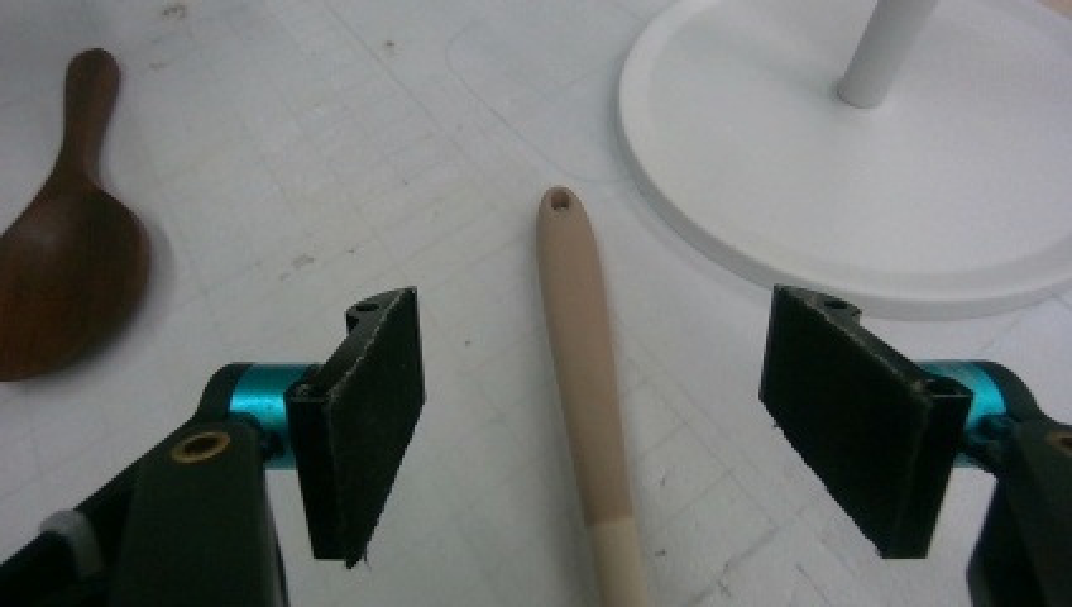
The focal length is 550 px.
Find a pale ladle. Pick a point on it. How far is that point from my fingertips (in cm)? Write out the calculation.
Where the fingertips would meet: at (580, 334), depth ≈ 11.2 cm
Pale ladle: at (582, 367), depth ≈ 17.4 cm
Ahead = object depth - fingertip depth = 17.4 - 11.2 = 6.2 cm
Right of the fingertips ≈ 0.6 cm
Down from the fingertips ≈ 1.4 cm
Distance = √(ahead² + right² + down²) = √(6.2² + 0.6² + 1.4²) = 6.4 cm
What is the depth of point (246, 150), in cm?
26.8
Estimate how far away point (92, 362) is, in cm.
21.3
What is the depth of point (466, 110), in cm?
26.8
